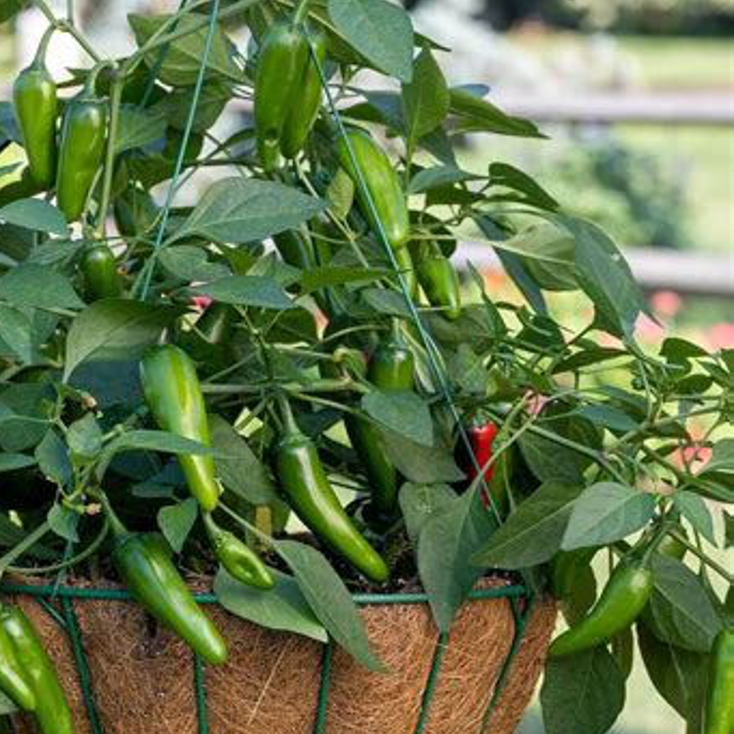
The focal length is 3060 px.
depth to the green jalapeño pepper at pixel (321, 500) ... 5.1 feet
the green leaf at pixel (248, 212) depth (from camera) ... 5.1 feet
real distance the green leaf at pixel (248, 212) to the green jalapeño pepper at pixel (321, 500) ... 0.5 feet
depth reading for the point at (405, 655) ... 5.2 feet
sensor-to-point at (498, 354) distance ... 5.5 feet
the point at (390, 481) camera range ... 5.3 feet
the point at (321, 728) camera distance ... 5.2 feet
